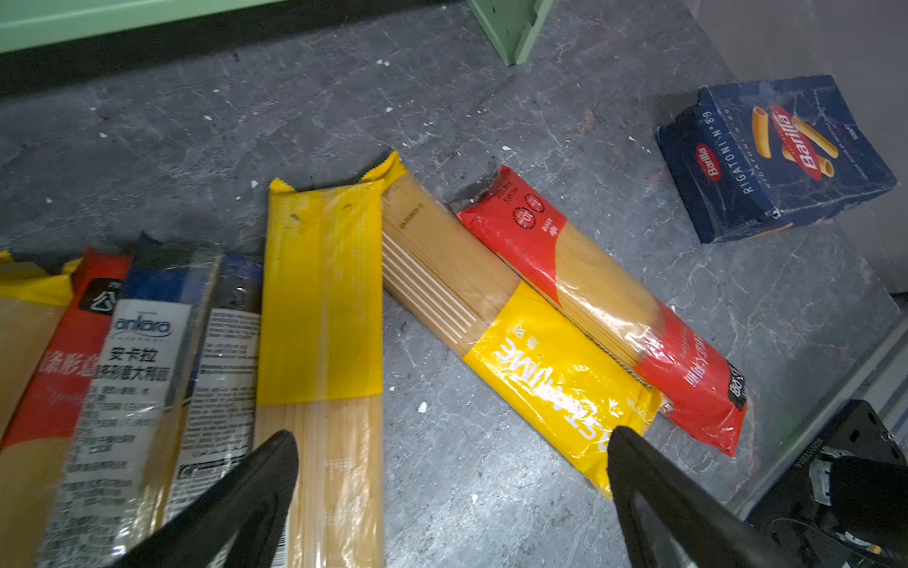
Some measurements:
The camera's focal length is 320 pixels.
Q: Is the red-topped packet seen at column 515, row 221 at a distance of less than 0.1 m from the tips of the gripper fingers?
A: Nope.
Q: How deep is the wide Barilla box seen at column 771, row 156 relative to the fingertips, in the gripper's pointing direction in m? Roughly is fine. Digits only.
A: 0.27
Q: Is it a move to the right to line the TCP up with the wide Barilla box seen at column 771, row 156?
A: Yep.
